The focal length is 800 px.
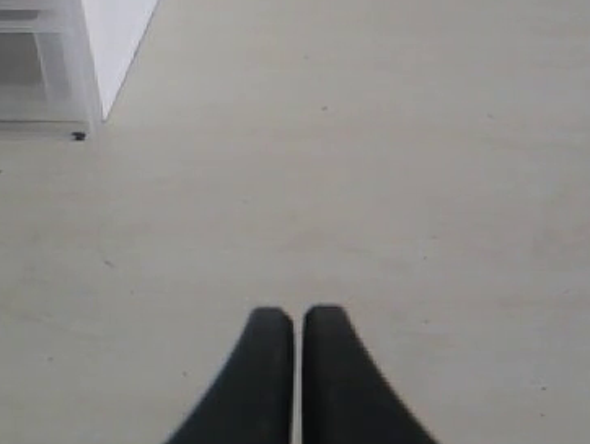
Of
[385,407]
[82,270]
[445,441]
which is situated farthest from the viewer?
[82,270]

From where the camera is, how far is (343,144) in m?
0.464

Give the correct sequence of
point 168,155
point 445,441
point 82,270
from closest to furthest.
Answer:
point 445,441, point 82,270, point 168,155

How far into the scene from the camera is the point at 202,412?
0.088 meters

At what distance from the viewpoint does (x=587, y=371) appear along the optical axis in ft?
1.105

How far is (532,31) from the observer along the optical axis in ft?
1.851

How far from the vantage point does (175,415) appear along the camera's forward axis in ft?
1.074

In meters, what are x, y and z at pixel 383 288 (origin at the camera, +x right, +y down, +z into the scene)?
(0.041, 0.030, 0.376)

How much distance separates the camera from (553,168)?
44.1 centimetres

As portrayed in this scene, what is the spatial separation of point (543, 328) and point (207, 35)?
1.094ft

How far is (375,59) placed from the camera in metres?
0.540

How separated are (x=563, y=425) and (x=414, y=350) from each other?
0.065 m

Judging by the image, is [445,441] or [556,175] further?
[556,175]

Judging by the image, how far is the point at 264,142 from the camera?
0.468 m

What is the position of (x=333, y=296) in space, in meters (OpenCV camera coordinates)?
(0.018, 0.034, 0.372)

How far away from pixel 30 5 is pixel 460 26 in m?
0.300

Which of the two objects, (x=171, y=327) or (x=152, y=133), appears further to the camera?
(x=152, y=133)

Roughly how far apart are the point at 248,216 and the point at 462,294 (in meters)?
0.117

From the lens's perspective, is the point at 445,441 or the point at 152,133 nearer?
the point at 445,441

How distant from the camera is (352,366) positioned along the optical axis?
3.89 inches

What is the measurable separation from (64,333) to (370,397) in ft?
0.961

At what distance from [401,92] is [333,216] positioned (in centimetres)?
13.1

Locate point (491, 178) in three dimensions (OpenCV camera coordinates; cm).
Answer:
(10.7, -2.4, 43.6)
